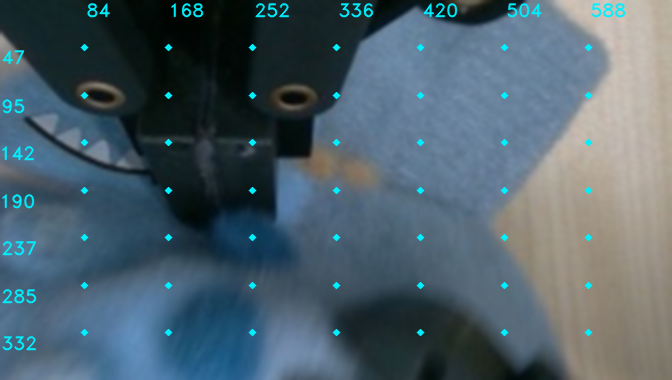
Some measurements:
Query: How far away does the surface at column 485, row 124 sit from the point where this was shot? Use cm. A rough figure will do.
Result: ~14 cm
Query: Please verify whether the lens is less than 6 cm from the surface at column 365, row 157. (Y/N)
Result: N
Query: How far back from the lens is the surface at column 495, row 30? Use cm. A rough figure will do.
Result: ~13 cm
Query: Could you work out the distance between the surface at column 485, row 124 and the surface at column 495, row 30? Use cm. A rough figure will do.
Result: ~2 cm
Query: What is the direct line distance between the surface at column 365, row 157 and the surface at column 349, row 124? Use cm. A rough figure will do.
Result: ~1 cm
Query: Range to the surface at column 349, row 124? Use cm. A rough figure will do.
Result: ~14 cm
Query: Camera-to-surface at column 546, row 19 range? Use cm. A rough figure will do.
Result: ~14 cm
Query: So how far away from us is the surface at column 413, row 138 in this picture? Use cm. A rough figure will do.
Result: ~14 cm
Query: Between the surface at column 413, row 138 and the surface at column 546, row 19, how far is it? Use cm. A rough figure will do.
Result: ~4 cm
